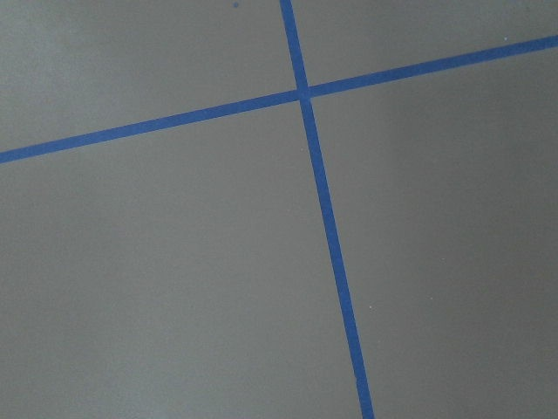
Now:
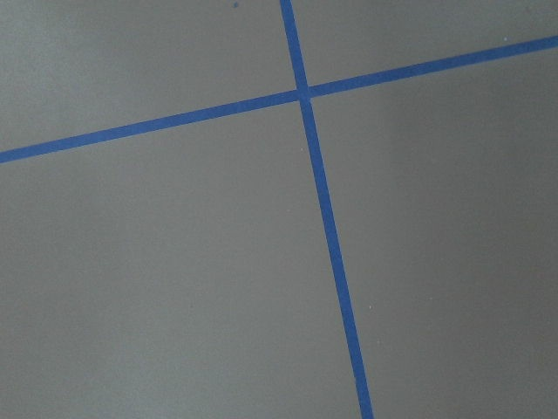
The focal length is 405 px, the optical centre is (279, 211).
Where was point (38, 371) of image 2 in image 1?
[43, 361]
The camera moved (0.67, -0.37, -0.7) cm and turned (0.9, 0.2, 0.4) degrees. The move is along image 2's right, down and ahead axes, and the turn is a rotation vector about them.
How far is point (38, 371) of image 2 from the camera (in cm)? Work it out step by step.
In image 1: (43, 361)
Lens distortion: small
Corrected for the turn = (43, 361) rotated by (-0.9, -0.2, -0.4) degrees = (41, 370)
Shift in x = 41 − 38 = 3 px, too small to triangulate
Depth ≈ 37.6 cm
